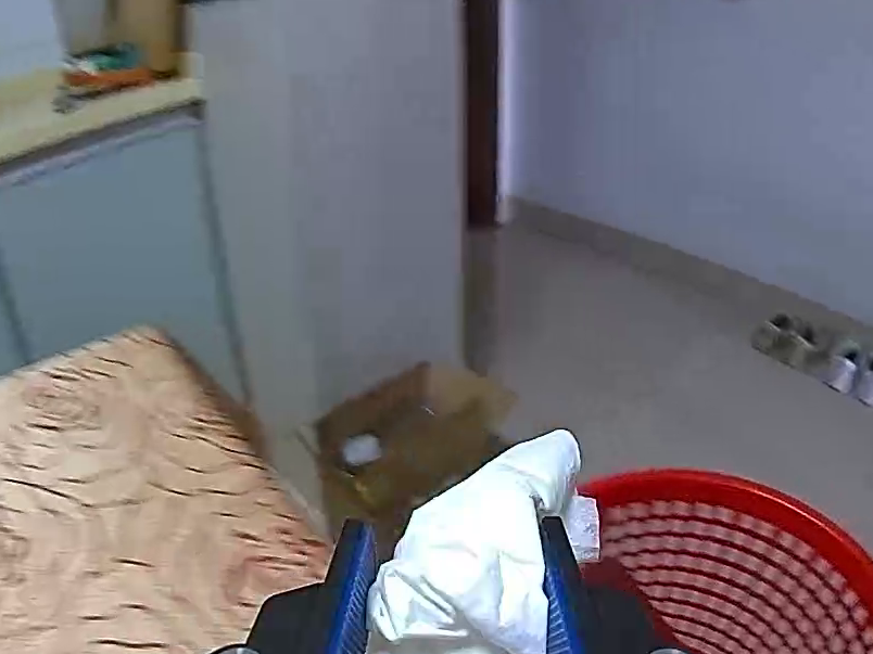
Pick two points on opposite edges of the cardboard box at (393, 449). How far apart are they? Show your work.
Actual size ≈ 34.7 cm
Edges: (327, 509), (478, 374)
Size in the image = √((478 - 327)² + (509 - 374)²) = 203 px
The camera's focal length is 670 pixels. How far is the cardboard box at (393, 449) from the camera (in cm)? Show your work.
Distance = focal length · actual size / size in the image = 670 · 34.7 / 203 = 114.5 cm
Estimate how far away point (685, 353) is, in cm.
169.9
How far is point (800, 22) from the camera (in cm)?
142.1
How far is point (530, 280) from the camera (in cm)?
205.9
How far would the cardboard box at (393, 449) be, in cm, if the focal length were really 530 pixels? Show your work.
Distance = focal length · actual size / size in the image = 530 · 34.7 / 203 = 90.6 cm
